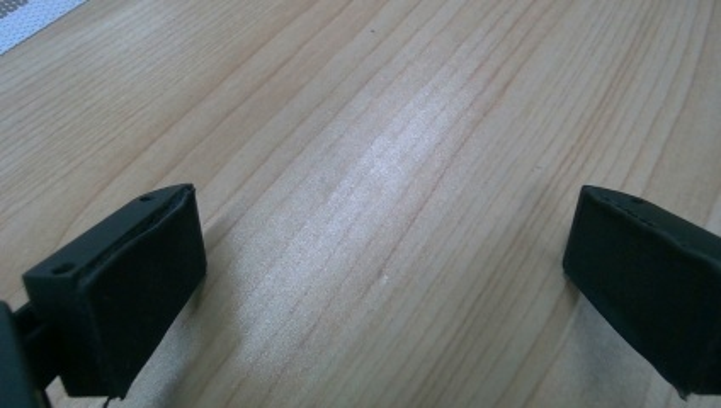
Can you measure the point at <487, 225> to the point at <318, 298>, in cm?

5.0

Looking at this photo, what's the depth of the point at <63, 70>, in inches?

4.8

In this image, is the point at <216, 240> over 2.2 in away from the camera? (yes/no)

Yes

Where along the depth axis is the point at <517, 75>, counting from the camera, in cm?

12.3

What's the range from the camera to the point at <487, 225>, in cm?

10.3

